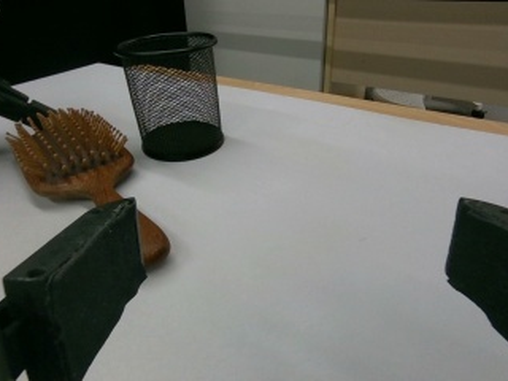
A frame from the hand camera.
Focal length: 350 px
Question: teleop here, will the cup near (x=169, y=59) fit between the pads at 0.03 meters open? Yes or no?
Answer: No.

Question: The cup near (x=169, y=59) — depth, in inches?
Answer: 11

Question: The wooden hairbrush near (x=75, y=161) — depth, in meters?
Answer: 0.28

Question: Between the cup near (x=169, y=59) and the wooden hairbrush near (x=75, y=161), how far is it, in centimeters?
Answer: 11

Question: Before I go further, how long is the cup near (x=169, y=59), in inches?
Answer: 5

